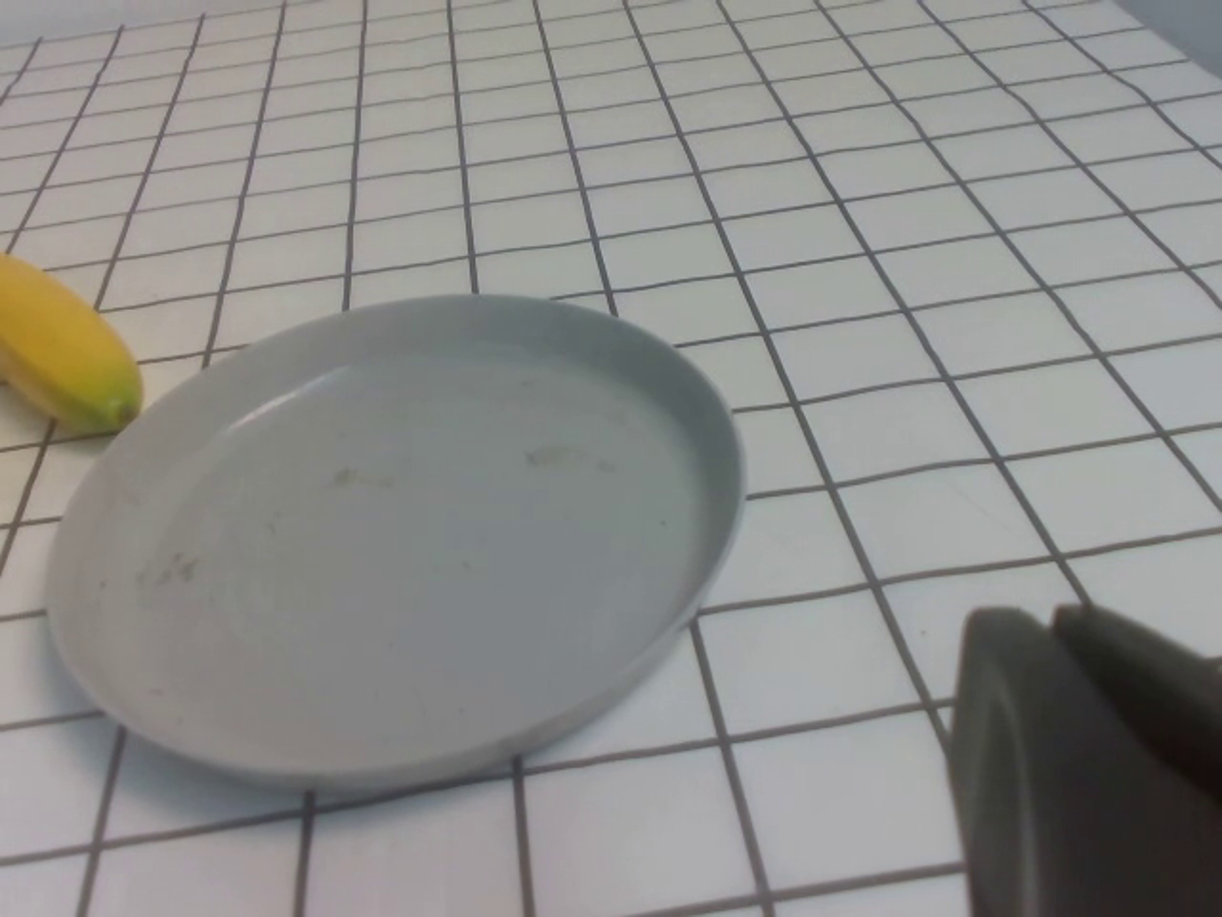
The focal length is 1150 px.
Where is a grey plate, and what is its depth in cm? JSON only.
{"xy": [380, 535], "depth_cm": 33.9}
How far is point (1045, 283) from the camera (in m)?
0.412
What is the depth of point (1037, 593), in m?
0.305
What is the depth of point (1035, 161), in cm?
47.9
